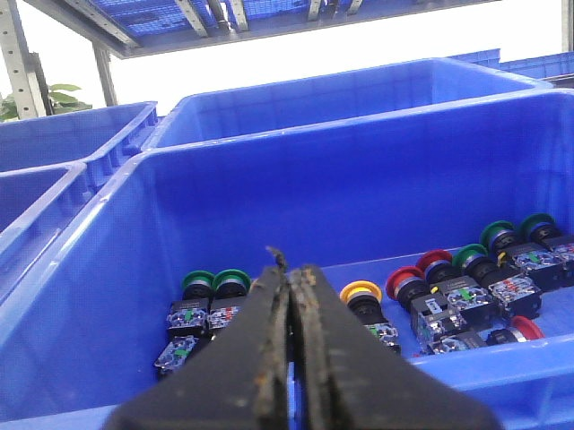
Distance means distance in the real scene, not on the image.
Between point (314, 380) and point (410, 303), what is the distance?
0.330m

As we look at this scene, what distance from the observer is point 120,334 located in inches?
11.79

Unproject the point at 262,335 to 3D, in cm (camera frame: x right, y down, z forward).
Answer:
(-0.5, 2.6, 8.0)

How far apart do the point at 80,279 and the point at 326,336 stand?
22.6 centimetres

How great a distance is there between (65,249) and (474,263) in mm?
337

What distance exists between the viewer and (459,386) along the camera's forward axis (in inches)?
5.62

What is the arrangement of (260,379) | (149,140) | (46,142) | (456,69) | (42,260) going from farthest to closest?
1. (46,142)
2. (456,69)
3. (149,140)
4. (42,260)
5. (260,379)

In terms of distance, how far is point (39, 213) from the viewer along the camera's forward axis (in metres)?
0.322

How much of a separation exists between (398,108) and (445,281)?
16.62 inches

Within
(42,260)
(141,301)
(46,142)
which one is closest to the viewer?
(42,260)

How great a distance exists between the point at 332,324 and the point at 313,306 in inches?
0.39

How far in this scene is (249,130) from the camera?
739 mm

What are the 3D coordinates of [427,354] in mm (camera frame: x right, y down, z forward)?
(110, 125, 348)

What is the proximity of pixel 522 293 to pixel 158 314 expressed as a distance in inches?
11.99

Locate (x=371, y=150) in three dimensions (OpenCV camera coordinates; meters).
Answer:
(0.082, -0.043, 0.430)

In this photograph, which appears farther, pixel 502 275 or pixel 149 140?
pixel 149 140

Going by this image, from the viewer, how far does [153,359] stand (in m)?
0.351

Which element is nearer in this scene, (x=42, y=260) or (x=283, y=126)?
(x=42, y=260)

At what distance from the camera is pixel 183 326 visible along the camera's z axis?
0.380 metres

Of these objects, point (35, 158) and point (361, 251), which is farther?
point (35, 158)

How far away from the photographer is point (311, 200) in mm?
446

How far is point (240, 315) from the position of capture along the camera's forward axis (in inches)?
3.59

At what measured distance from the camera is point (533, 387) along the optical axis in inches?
5.90
